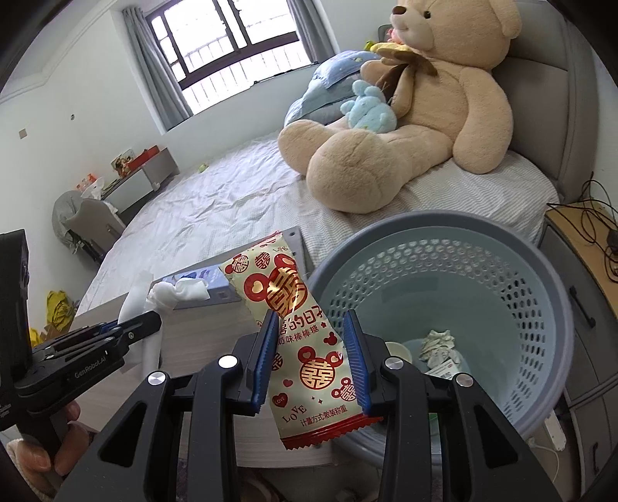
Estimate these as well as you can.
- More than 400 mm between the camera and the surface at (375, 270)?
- No.
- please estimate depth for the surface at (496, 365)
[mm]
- 223 mm.
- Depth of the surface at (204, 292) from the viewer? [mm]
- 198 mm.
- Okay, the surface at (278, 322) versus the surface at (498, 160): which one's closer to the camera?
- The surface at (278, 322).
